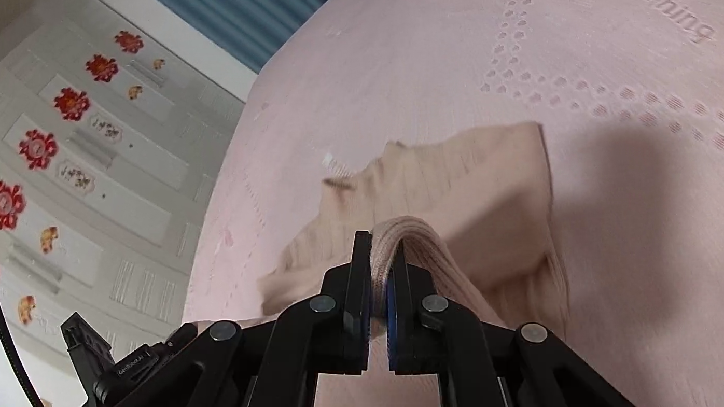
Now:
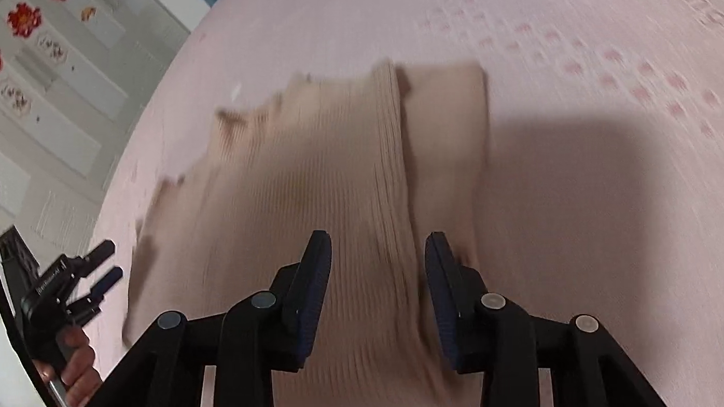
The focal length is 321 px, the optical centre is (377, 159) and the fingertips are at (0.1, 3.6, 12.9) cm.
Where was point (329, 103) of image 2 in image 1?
[427, 164]
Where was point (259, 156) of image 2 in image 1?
[376, 213]
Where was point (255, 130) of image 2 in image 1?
[364, 192]
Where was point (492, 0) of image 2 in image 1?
[531, 58]
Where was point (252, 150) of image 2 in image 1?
[366, 210]
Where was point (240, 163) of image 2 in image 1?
[360, 220]
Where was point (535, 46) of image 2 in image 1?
[571, 97]
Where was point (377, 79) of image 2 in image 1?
[463, 140]
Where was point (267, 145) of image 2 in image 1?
[378, 204]
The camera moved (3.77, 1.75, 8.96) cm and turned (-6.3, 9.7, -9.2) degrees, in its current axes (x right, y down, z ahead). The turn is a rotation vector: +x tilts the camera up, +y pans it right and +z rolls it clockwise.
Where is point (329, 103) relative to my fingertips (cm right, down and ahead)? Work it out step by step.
Same point in image 1: (427, 164)
Lens distortion: small
Corrected for the turn = (427, 164) rotated by (6.3, -9.7, 9.2) degrees = (374, 132)
Parallax in x = 374 - 329 = 45 px
Pixels from centre = 374 - 377 = -3 px
Depth = (focal length · move right - pixels from centre · move ahead) / parallax = (321 · 3.77 - (-3) · 8.96) / 45 = (1210.17 - (-26.88)) / 45 = 1237.05 / 45 = 27.5 cm
Right of the camera = (x - centre x) · depth / focal length = (329 - 377) · 27.5 / 321 = -4.1 cm
Down from the camera = (y - centre y) · depth / focal length = (103 - 159) · 27.5 / 321 = -4.8 cm
From the fingertips = (right, down, depth) - fingertips = (-4.1, -4.8, 27.5) - (0.1, 3.6, 12.9) = (-4.2, -8.4, 14.6) cm
Between the fingers? no
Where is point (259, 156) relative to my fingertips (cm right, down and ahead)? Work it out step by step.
Same point in image 1: (376, 213)
Lens distortion: too large to triangulate
Estimated depth ≈ 28.7 cm
Right of the camera ≈ -11.2 cm
Down from the camera ≈ -0.3 cm
From the fingertips = (right, down, depth) - fingertips = (-11.2, -0.3, 28.7) - (0.1, 3.6, 12.9) = (-11.3, -3.9, 15.8) cm
Between the fingers? no
